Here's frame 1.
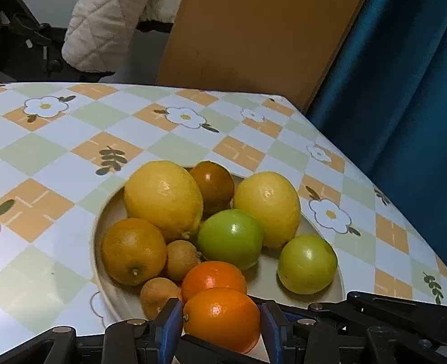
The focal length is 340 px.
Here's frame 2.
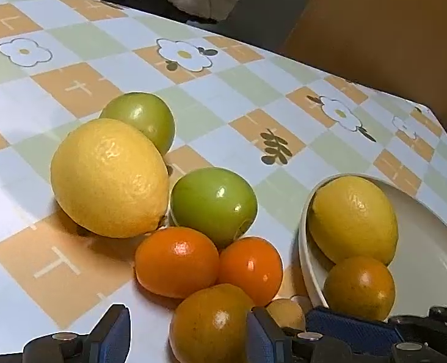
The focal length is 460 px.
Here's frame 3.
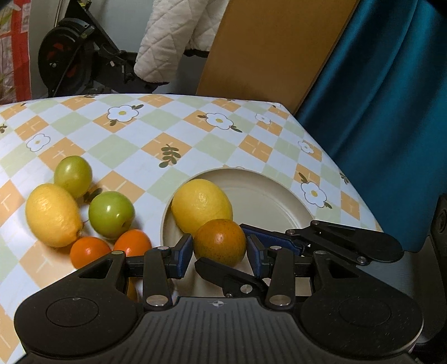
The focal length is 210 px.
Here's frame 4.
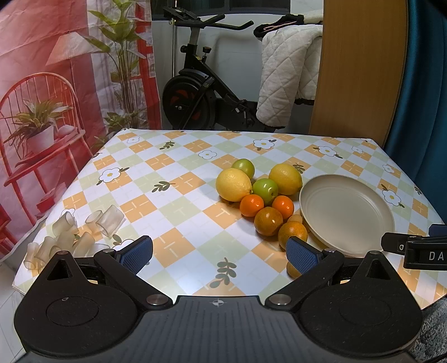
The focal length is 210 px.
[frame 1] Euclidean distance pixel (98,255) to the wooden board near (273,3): 54.5 cm
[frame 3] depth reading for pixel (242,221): 24.7 cm
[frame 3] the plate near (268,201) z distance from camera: 27.5 cm
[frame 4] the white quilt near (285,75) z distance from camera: 75.6 cm
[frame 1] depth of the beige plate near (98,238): 21.3 cm
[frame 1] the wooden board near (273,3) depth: 55.8 cm
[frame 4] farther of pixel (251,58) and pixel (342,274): pixel (251,58)
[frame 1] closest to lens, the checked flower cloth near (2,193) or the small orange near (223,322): the small orange
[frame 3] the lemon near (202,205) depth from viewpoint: 18.9 cm
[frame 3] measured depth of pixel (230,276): 12.5 cm
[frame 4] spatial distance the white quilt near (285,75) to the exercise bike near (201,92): 60.4 cm
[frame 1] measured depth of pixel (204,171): 28.0 cm
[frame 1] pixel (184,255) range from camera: 22.1 cm
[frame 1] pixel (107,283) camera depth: 19.4 cm
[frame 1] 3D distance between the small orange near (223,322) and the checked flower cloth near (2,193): 21.6 cm
